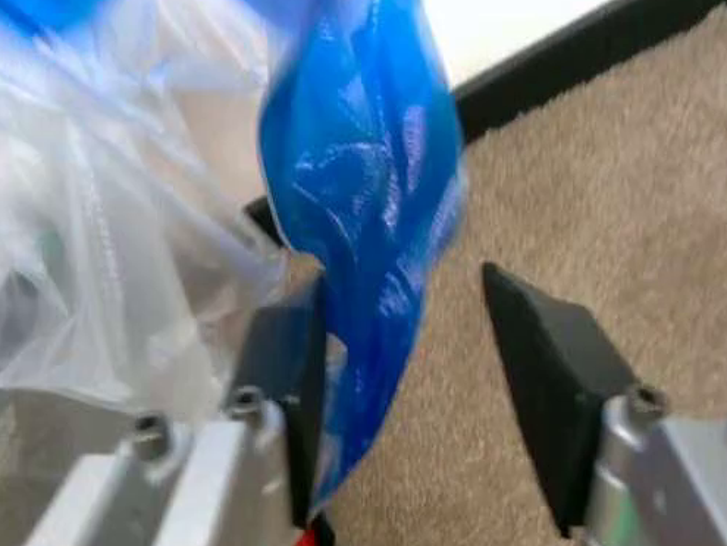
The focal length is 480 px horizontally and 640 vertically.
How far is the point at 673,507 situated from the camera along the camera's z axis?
0.235ft

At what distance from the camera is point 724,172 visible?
0.359 m

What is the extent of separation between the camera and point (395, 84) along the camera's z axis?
108 mm

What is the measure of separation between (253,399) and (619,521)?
2.70 inches

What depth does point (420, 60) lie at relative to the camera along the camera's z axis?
0.361ft

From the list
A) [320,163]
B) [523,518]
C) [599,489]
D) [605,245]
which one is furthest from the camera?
[605,245]

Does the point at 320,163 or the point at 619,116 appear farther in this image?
the point at 619,116

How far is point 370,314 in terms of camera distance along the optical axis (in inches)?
4.55

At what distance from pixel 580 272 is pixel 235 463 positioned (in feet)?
1.123

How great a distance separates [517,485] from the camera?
303mm

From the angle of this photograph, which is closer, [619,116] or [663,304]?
[663,304]

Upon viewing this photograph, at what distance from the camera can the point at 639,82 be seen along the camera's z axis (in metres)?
0.426

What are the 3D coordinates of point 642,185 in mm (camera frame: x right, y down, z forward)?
(220, -51, 377)

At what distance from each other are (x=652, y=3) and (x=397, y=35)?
1.392ft

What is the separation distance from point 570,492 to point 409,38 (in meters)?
0.080

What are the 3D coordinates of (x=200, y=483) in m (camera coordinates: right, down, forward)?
(-0.024, 0.024, 0.070)

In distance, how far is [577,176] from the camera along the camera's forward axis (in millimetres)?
402

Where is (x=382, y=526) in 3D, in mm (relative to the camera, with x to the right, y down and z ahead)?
(13, 129, 319)

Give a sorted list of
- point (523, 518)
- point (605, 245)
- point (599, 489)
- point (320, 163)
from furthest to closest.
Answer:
1. point (605, 245)
2. point (523, 518)
3. point (320, 163)
4. point (599, 489)

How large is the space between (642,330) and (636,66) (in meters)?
0.213

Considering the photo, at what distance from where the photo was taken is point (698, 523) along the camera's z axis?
0.215 feet

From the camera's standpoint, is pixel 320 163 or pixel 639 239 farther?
pixel 639 239
